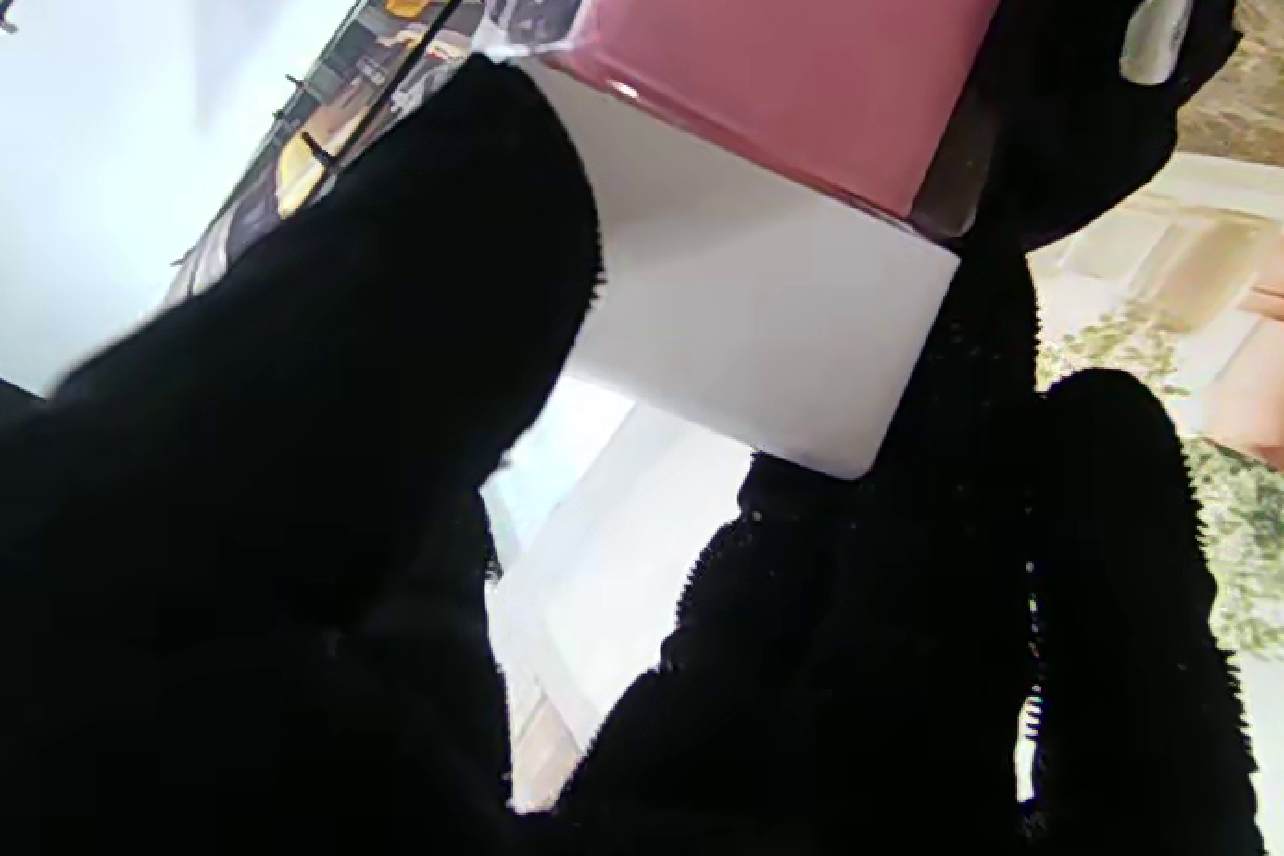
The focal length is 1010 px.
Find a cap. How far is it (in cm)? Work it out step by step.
Location: (760, 315)
Opposite edges: (638, 401), (747, 161)
Apparent span = √((747 - 638)² + (401 - 161)²) = 264 px
Physical span ≈ 2.7 cm
Depth = focal length · physical span / apparent span = 1010 · 2.7 / 264 = 10.3 cm
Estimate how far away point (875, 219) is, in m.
0.11
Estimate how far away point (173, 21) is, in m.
3.15
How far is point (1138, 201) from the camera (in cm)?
76.1
